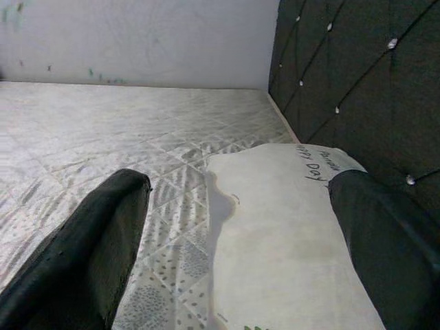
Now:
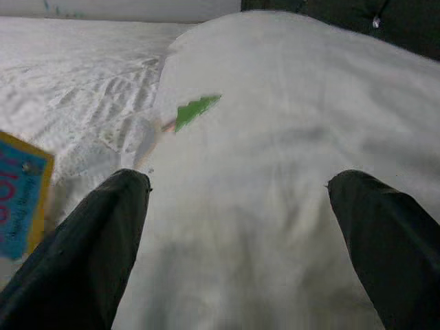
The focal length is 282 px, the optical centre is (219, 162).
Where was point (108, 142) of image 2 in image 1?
[163, 279]
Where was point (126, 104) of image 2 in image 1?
[172, 221]
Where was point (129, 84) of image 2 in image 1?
[173, 189]
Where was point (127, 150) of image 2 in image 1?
[180, 290]
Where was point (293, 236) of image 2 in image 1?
out of view
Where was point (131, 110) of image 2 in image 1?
[178, 230]
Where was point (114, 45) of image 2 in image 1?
[154, 127]
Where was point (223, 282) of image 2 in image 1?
out of view
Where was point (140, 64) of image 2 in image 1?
[180, 157]
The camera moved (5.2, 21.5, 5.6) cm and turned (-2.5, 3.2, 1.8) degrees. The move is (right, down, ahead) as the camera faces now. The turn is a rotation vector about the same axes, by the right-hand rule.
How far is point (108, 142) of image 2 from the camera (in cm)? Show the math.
Match in image 1: (163, 279)
Lens distortion: small
With the camera's turn undone = (163, 279) rotated by (2.5, -3.2, -1.8) degrees = (151, 268)
Disparity in y = 268 - 142 = 126 px
Pixels from centre = 268 - 162 = 106 px
Depth = (focal length × move down - pixels from centre × move ahead) / disparity = (282 × 21.5 - 106 × 5.6) / 126 = (6063 - 593.6) / 126 = 5469.4 / 126 = 43.4 cm
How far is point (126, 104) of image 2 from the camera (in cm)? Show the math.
Match in image 1: (172, 221)
Lens distortion: small
With the camera's turn undone = (172, 221) rotated by (2.5, -3.2, -1.8) degrees = (158, 211)
Disparity in y = 211 - 104 = 107 px
Pixels from centre = 211 - 162 = 49 px
Depth = (focal length × move down - pixels from centre × move ahead) / disparity = (282 × 21.5 - 49 × 5.6) / 107 = (6063 - 274.4) / 107 = 5788.6 / 107 = 54.1 cm
